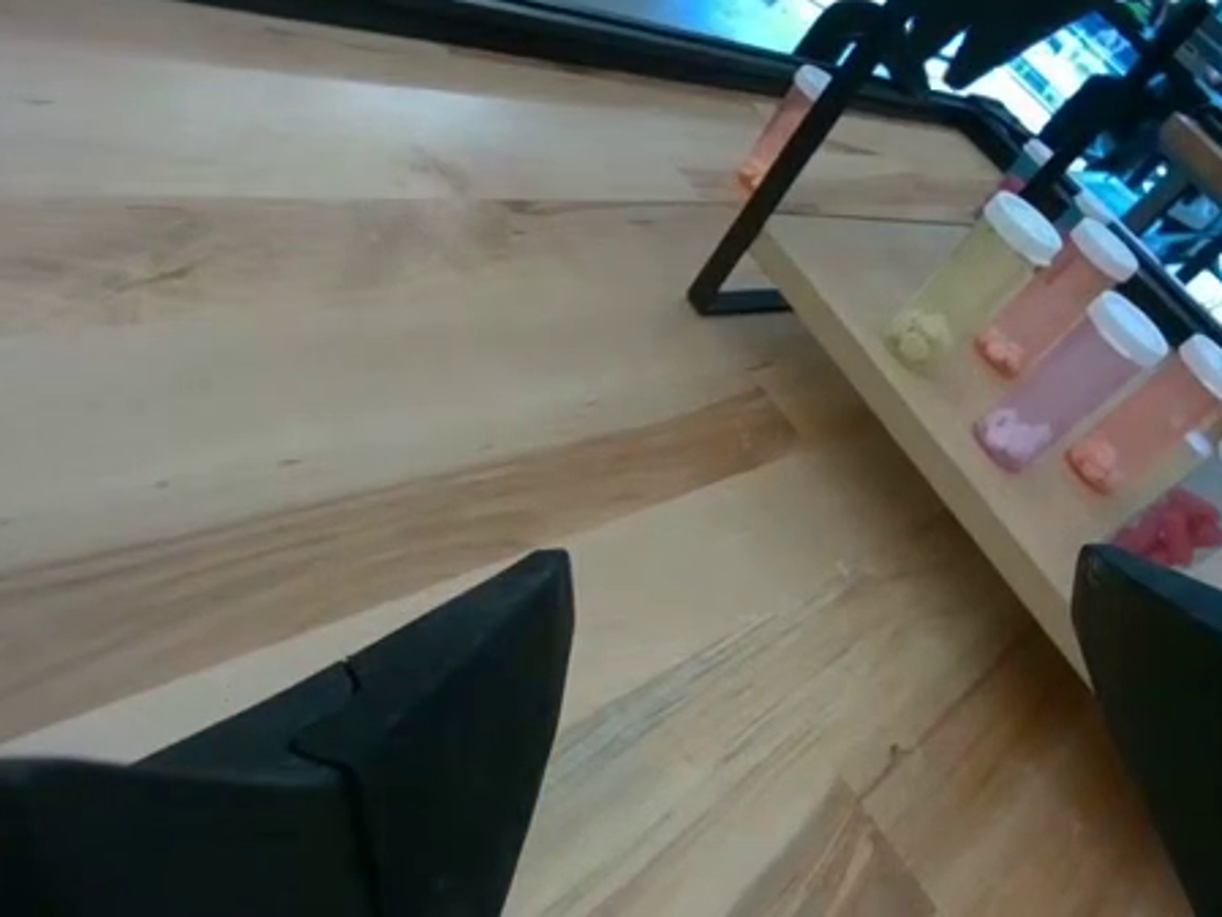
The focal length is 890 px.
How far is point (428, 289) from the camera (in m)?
0.263
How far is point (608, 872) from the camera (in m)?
0.183
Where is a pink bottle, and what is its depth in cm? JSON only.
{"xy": [1111, 346], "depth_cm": 26.3}
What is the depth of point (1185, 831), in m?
0.084
